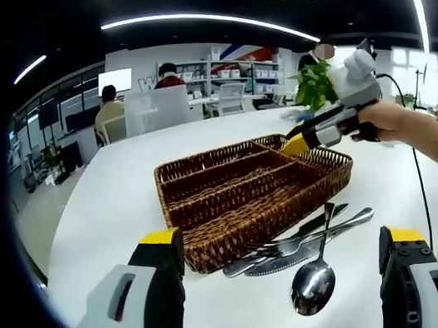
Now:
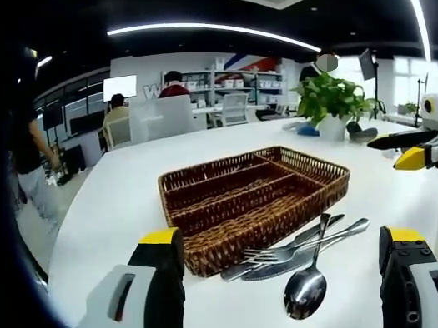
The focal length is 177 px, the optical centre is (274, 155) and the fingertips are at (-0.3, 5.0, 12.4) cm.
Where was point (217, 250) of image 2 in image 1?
[218, 244]
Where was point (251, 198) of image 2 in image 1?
[252, 188]
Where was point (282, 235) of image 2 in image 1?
[286, 226]
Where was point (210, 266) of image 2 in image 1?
[212, 262]
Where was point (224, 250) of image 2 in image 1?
[226, 245]
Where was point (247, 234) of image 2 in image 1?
[250, 226]
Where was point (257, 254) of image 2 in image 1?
[260, 247]
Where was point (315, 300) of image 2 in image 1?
[323, 295]
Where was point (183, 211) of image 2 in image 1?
[181, 203]
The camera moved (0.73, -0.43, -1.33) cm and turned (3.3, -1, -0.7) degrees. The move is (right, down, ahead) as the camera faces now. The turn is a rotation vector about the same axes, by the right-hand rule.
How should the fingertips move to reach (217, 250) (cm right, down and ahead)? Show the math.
Same point in image 1: (218, 244)
Lens distortion: too large to triangulate
Estimated depth ≈ 17.0 cm
Right of the camera ≈ -6.4 cm
Down from the camera ≈ 10.6 cm
From the fingertips = (right, down, depth) − fingertips = (-6.4, 10.6, 17.0) − (-0.3, 5.0, 12.4) = (-6.1, 5.6, 4.6) cm
Is that point where the fingertips would close? no
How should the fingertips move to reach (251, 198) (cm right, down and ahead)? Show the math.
Same point in image 1: (252, 188)
Lens distortion: small
With the camera's turn undone = (252, 188) rotated by (-3.3, 1, 0.7) degrees = (254, 198)
Shift in x = 254 − 251 = 3 px, too small to triangulate
Estimated depth ≈ 29.4 cm
Right of the camera ≈ -4.0 cm
Down from the camera ≈ 7.4 cm
From the fingertips = (right, down, depth) − fingertips = (-4.0, 7.4, 29.4) − (-0.3, 5.0, 12.4) = (-3.7, 2.4, 17.0) cm
Is that point where the fingertips would close? no
